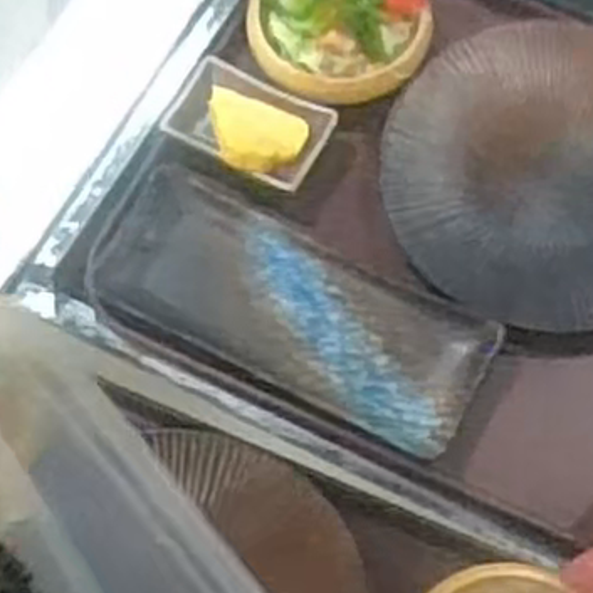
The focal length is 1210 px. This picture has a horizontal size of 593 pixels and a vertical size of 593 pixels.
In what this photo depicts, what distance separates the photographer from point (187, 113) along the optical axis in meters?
0.710

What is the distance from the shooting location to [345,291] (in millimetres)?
663

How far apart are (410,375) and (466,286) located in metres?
0.060

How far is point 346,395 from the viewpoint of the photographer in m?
0.644

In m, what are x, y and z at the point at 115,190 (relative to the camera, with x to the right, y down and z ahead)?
(-0.103, -0.060, 0.688)

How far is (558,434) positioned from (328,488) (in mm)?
140

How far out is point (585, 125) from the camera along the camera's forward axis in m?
0.696

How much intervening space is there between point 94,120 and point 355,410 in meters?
0.302

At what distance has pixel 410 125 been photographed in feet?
2.268

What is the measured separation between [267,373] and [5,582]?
249 mm

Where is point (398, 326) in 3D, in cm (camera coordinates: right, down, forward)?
(5.5, 1.6, 64.9)

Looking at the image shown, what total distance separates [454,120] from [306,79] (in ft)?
0.293

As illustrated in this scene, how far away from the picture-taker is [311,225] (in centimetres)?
70.4

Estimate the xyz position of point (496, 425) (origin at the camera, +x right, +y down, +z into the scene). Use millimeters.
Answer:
(108, 70, 648)

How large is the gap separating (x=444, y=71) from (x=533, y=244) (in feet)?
0.385

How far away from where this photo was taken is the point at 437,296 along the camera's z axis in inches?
25.92

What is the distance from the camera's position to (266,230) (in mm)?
679

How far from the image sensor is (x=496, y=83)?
2.302ft
